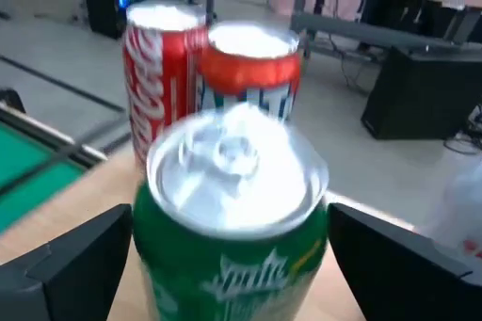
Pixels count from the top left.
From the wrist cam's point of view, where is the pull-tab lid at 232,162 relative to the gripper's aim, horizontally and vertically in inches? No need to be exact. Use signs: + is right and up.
[0, 1]

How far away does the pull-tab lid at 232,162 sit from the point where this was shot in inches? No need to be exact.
3

